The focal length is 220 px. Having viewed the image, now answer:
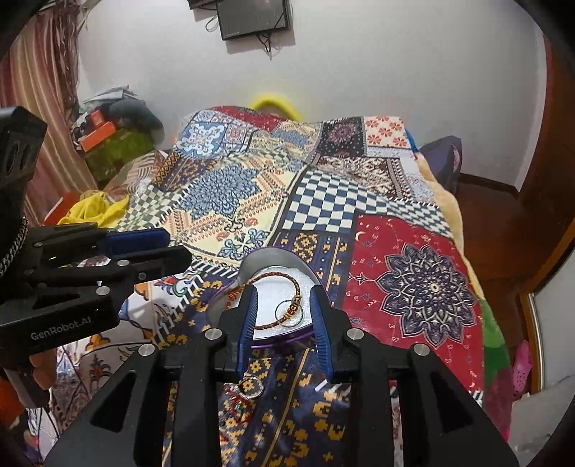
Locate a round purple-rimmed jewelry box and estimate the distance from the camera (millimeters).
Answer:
[248,267], 208 millimeters

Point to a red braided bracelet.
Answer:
(279, 276)

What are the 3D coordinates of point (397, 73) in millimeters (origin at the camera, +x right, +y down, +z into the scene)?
(669, -935, 873)

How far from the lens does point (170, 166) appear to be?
499mm

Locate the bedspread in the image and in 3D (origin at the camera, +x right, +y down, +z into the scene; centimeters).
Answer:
(413, 287), at (12.8, 4.8, 18.1)

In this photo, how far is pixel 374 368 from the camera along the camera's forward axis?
0.175ft

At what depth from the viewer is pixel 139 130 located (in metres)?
1.31

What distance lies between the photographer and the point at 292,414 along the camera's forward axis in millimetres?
123

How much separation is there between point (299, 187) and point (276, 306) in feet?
0.61

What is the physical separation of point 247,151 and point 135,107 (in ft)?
4.49

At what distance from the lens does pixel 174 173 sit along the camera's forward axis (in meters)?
0.51

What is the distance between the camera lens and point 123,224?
410mm

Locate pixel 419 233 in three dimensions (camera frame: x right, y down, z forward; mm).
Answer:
(173, -5, 235)

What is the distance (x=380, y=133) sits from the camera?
0.54 meters

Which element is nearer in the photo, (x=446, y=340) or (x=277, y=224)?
(x=446, y=340)

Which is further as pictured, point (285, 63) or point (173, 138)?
point (173, 138)

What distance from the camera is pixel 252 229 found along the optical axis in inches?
10.84

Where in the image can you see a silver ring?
[289, 314]

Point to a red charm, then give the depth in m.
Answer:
(248, 390), 0.143 m

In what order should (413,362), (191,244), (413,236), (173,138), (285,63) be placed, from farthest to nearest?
(173,138), (285,63), (191,244), (413,236), (413,362)

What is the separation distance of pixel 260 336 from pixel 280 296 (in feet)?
0.14

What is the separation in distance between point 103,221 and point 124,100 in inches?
52.36
